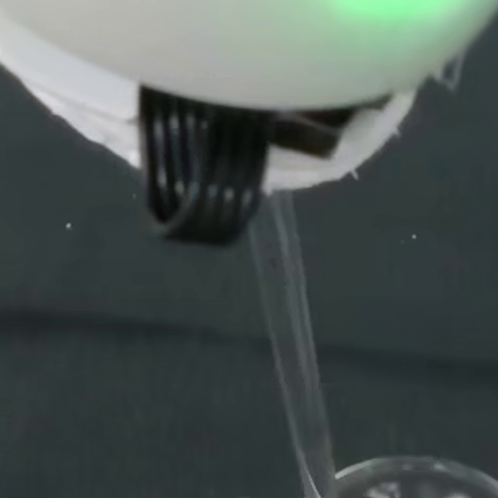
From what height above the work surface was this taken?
0.33 m
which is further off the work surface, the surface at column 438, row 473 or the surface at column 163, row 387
The surface at column 438, row 473
